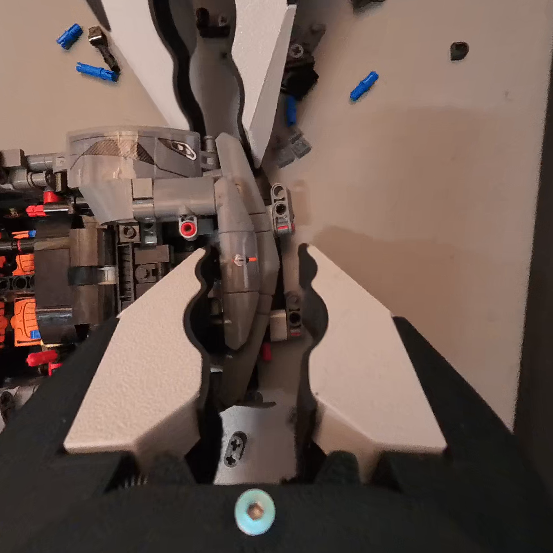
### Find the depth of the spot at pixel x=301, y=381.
7.8cm

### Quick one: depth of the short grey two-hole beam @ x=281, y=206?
15.9cm

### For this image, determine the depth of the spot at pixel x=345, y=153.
17.8cm

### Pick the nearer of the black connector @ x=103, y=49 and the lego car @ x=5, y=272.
the lego car

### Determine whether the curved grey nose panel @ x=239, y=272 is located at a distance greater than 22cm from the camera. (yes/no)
no

